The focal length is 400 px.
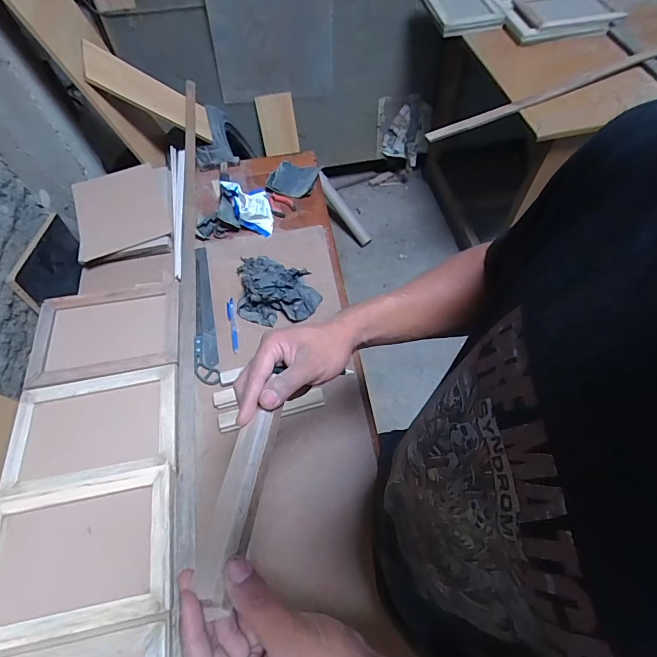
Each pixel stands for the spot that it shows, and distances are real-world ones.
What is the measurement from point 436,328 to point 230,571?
0.325 metres

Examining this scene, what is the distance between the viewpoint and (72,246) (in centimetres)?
133.8

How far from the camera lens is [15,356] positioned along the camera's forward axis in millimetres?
1091

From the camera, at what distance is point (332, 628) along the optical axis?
26.3cm

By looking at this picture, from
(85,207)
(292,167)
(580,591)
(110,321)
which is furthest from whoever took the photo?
(292,167)

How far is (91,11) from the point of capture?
1392mm

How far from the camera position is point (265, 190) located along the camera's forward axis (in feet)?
3.469

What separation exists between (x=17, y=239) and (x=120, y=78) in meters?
0.551

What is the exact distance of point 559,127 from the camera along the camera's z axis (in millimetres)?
1123

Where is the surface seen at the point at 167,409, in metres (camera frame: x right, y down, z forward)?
(-0.302, 0.152, 0.747)

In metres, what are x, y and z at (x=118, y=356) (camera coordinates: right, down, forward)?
(-0.427, 0.057, 0.809)

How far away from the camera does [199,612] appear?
0.826 feet

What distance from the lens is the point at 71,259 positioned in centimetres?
131.6

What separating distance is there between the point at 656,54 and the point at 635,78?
13.1cm

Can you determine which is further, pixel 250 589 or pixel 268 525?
pixel 268 525

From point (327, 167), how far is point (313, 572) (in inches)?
74.12

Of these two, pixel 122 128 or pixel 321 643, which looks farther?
pixel 122 128

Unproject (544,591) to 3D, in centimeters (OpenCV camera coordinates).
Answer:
(13.0, 15.8, 23.9)

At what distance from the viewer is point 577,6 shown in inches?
59.91

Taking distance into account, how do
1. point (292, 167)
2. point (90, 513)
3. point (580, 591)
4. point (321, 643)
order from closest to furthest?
1. point (580, 591)
2. point (321, 643)
3. point (90, 513)
4. point (292, 167)

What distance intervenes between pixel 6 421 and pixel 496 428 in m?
1.091

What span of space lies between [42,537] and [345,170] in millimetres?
1938
